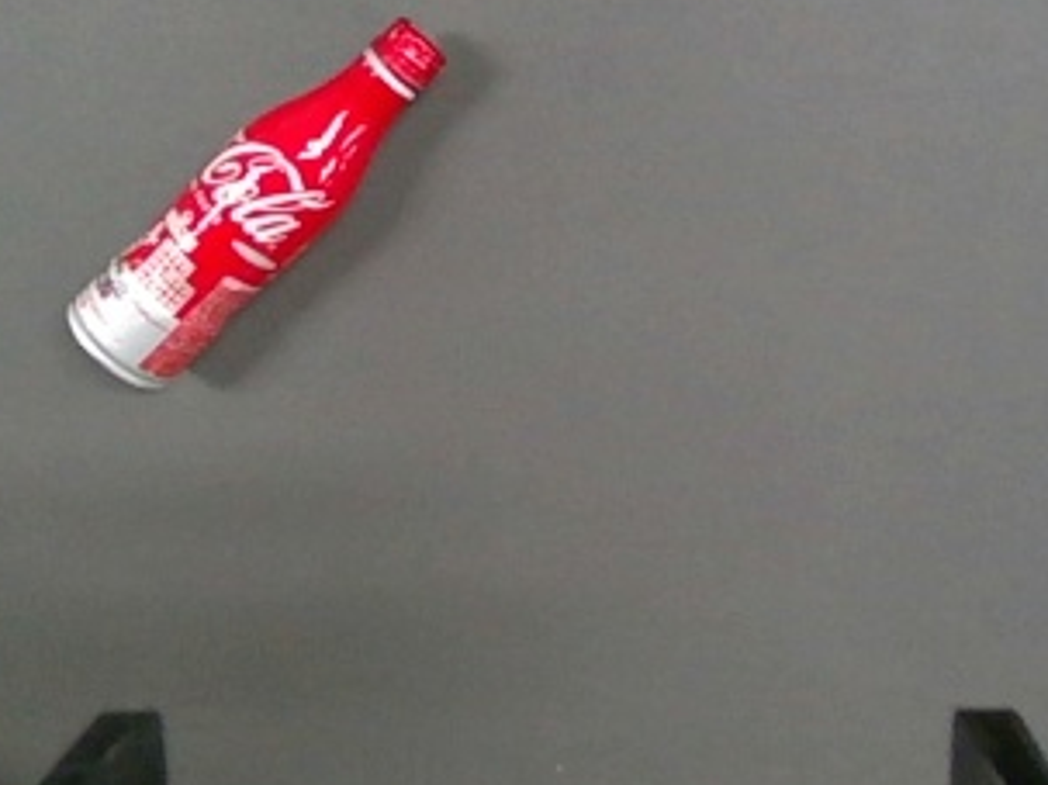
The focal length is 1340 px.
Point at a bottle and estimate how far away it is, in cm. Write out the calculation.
Location: (285, 174)
Edges: (100, 363), (428, 35)
Span in the image = √((428 - 100)² + (363 - 35)²) = 464 px
True span ≈ 19.0 cm
Depth = focal length × true span / span in the image = 1340 × 19.0 / 464 = 54.9 cm
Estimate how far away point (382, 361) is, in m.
0.59
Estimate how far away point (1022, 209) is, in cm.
57.6
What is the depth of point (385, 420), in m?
0.60
